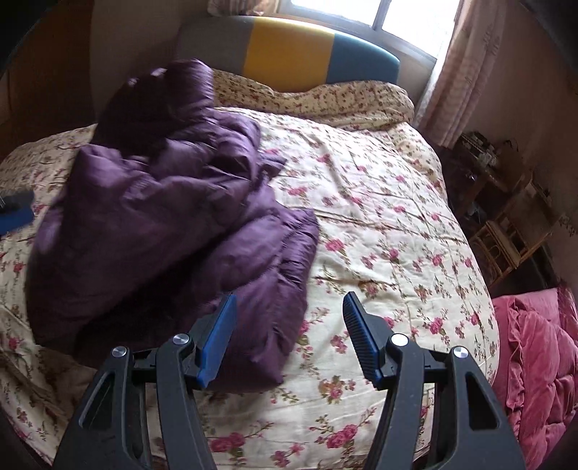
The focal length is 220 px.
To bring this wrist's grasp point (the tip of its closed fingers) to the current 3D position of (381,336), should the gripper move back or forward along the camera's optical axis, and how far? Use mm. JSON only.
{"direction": "back", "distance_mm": 49}

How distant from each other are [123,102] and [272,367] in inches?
10.73

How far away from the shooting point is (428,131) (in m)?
1.058

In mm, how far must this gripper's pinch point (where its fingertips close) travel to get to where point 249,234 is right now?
69

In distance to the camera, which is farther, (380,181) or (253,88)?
(253,88)

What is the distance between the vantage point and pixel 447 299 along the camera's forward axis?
0.264 meters

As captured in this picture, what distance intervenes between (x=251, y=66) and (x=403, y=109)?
2.429ft

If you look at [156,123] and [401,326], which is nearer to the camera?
[156,123]

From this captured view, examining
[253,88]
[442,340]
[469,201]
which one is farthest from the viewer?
[469,201]

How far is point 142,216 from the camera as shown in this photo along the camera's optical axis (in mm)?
99

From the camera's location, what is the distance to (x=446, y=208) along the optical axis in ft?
1.396

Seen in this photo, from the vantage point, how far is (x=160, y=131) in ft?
0.477

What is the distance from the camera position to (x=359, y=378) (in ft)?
0.575

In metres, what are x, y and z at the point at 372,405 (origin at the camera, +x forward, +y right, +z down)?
(0.157, 0.078, 0.153)

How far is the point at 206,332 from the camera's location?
0.083 metres

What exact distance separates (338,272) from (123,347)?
22.4 centimetres

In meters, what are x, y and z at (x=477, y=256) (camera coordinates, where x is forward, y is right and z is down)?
(1.050, 1.217, 0.090)

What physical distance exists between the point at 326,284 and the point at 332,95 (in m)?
0.954

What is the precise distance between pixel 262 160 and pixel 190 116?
105mm

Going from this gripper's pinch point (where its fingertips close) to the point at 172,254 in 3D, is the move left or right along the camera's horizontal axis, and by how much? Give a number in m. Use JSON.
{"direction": "left", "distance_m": 0.070}

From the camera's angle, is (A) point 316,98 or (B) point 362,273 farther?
(A) point 316,98

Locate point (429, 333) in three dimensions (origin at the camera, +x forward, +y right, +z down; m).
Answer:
(0.221, 0.175, 0.114)

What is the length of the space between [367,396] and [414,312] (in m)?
0.125

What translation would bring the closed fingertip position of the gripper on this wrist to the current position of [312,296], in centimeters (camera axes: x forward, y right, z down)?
(9.6, 2.3, 1.9)

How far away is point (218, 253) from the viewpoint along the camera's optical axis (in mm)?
154

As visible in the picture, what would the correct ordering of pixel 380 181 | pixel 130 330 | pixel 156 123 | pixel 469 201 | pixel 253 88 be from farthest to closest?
pixel 469 201
pixel 253 88
pixel 380 181
pixel 156 123
pixel 130 330

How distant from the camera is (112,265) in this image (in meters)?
0.091
